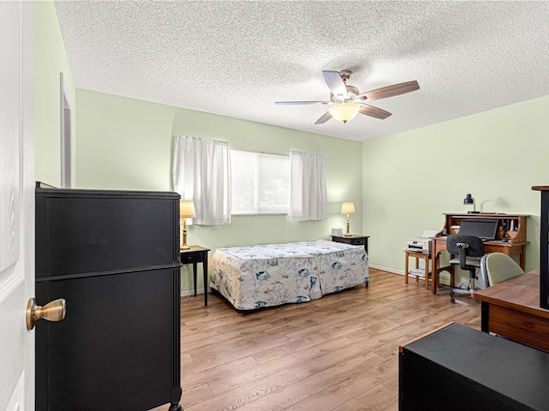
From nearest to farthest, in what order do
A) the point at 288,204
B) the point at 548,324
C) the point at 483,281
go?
1. the point at 548,324
2. the point at 483,281
3. the point at 288,204

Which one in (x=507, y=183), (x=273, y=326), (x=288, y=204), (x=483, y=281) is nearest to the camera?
(x=483, y=281)

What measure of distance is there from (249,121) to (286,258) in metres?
2.16

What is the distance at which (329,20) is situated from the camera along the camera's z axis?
2039 mm

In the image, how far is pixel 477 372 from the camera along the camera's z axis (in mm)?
1016

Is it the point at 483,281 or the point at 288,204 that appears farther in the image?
the point at 288,204

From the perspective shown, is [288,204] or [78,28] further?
[288,204]

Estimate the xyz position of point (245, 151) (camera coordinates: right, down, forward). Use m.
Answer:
(-0.42, -0.80, 4.47)

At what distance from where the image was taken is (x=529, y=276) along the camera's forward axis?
190 cm

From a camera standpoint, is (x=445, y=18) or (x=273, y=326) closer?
(x=445, y=18)

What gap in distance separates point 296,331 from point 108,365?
1.75 meters

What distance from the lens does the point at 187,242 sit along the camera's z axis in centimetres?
397

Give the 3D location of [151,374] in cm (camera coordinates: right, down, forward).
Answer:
(-63, 88, 157)

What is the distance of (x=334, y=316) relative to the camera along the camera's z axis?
10.4 ft

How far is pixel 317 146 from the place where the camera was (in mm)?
5180

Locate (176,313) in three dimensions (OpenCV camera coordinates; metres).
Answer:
(-0.53, 0.58, 1.63)

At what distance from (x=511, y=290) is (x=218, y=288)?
3052 millimetres

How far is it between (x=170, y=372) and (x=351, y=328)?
1.83m

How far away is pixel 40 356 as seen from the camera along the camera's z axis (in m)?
1.29

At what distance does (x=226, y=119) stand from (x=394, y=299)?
3336mm

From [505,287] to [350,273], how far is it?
2433 mm

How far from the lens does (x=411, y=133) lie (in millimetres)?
4823

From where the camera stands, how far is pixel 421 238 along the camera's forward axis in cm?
431
